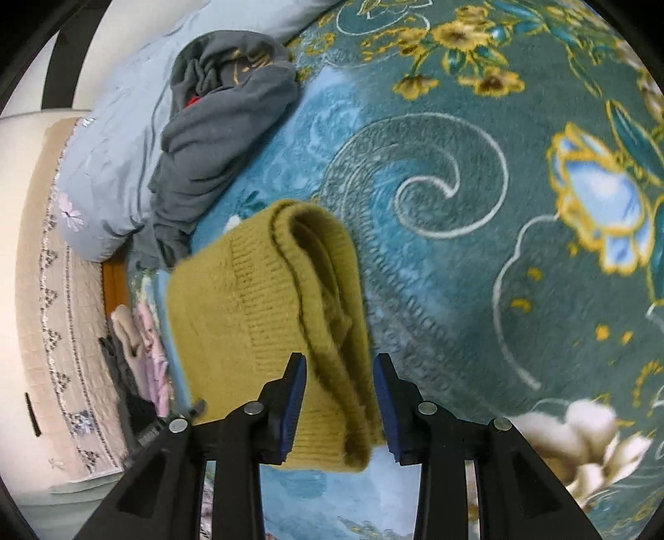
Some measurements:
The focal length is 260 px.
Query: What distance is there between the crumpled grey garment at [219, 120] and the spot at pixel [525, 312] in millimetres? A rough figure will do. Answer in JSON.
Result: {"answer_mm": 287}
Query: What's farther from the viewpoint: the crumpled grey garment at [219, 120] or the spot at pixel [382, 497]? Answer in JSON.
Result: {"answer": "crumpled grey garment at [219, 120]"}
Query: Ranking the spot at pixel [525, 312] and the spot at pixel [382, 187] by distance from the camera, which comes out farther? Answer in JSON.
Result: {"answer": "spot at pixel [382, 187]"}
Query: How far into the scene is the spot at pixel [523, 372], counting from the camera in millimetres? A rough figure will do. Answer in JSON.
Result: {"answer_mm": 105}
Query: How far does the camera sit from the spot at pixel [435, 423] in millimetres? A rough figure will do. Answer in JSON.
Result: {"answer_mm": 65}
Query: the spot at pixel [325, 82] vs the spot at pixel [484, 373], which is further away
Answer in JSON.
Result: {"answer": "spot at pixel [325, 82]"}
Query: Estimate the real-world distance between the spot at pixel [484, 373] and the spot at pixel [382, 497]. Report lengths in millimetres. A rough figure will do. Answer in JSON.
Result: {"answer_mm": 146}
